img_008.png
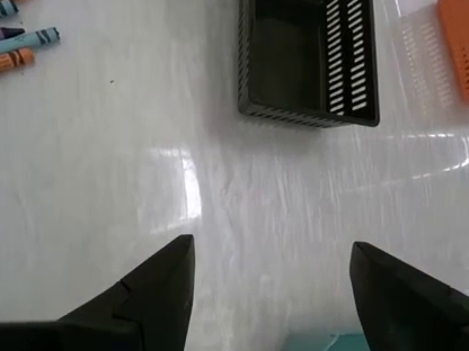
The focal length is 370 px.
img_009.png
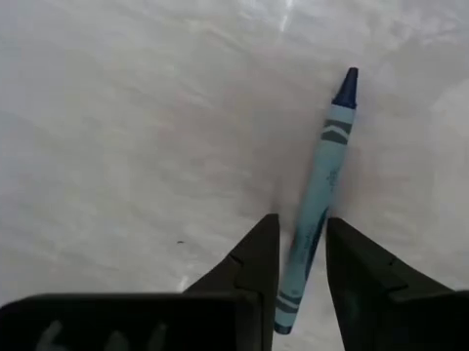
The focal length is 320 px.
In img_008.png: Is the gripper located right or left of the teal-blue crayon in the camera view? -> Right
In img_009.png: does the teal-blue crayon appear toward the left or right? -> Right
